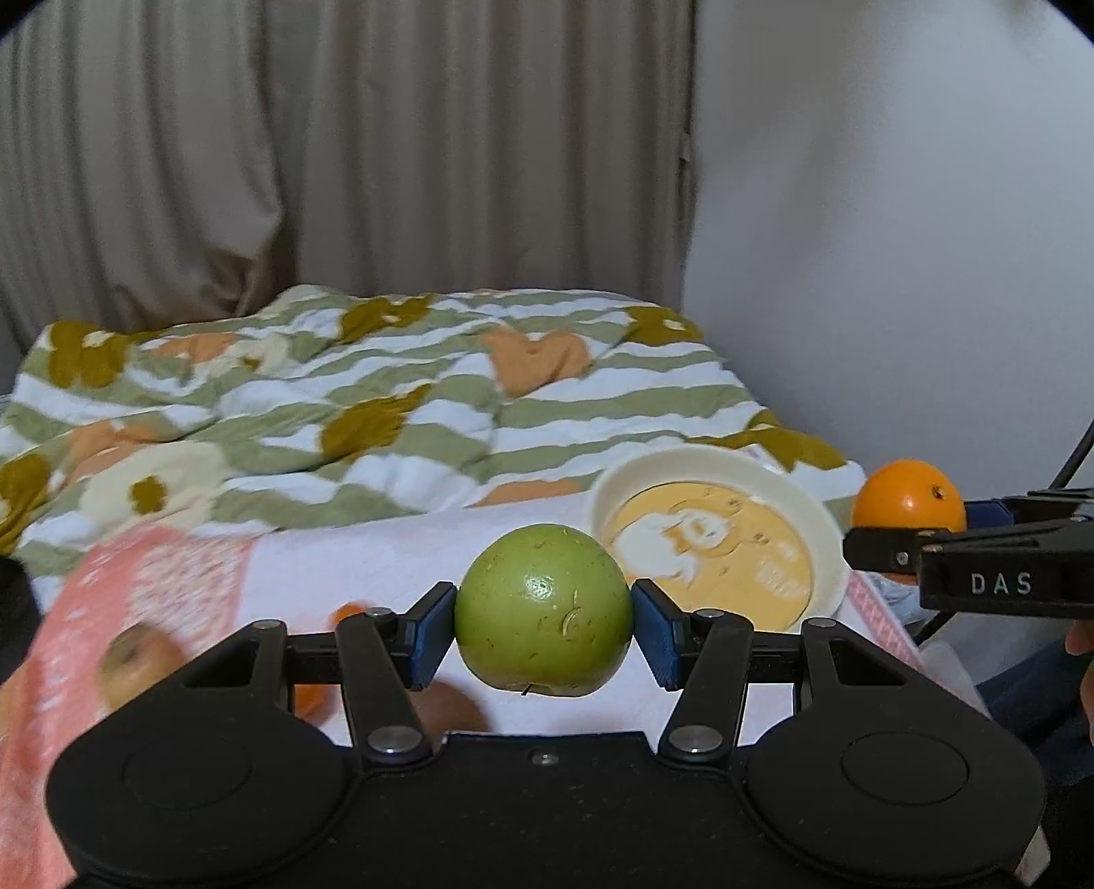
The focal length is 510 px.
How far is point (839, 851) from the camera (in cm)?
3.6
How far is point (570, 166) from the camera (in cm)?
122.0
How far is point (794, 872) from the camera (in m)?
0.036
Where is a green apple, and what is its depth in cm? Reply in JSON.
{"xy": [545, 603], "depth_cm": 12.9}
